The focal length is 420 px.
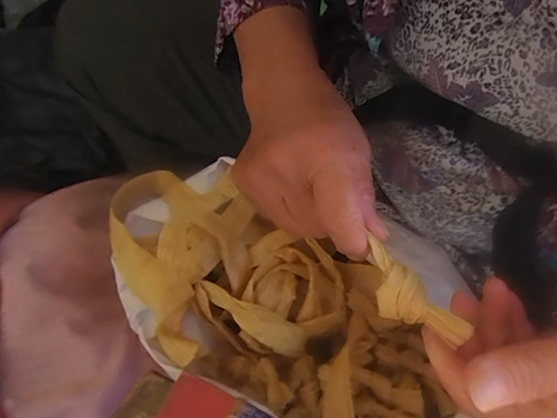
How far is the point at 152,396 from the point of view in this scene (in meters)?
0.27

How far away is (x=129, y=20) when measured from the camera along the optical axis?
0.40 metres

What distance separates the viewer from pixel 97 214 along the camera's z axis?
1.860 ft

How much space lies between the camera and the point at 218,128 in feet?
1.45

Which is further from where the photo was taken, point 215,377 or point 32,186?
point 32,186

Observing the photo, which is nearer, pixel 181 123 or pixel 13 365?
pixel 181 123

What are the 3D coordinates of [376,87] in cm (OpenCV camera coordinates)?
(8.1, -10.0, 34.9)

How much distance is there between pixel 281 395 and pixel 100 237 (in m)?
0.33

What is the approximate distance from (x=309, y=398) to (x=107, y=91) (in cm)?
35.5

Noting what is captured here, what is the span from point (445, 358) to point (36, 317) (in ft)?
1.56

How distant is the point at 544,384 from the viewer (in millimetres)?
180

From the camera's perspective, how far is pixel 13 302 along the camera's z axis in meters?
0.50

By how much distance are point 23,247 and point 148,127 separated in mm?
234

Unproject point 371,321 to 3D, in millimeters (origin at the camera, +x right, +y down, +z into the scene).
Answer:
(86, 103, 391)

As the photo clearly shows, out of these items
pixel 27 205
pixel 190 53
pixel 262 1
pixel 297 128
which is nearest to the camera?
pixel 297 128

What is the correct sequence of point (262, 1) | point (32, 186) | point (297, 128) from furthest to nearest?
point (32, 186), point (262, 1), point (297, 128)

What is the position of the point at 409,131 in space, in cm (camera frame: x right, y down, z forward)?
(9.6, -5.6, 31.0)

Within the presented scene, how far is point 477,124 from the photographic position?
0.973 feet

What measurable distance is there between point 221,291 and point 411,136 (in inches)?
8.47

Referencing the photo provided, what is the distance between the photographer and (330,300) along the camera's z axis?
399 mm

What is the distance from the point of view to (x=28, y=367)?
50.2cm

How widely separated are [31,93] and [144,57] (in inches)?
13.59

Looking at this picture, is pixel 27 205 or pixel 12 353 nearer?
pixel 12 353
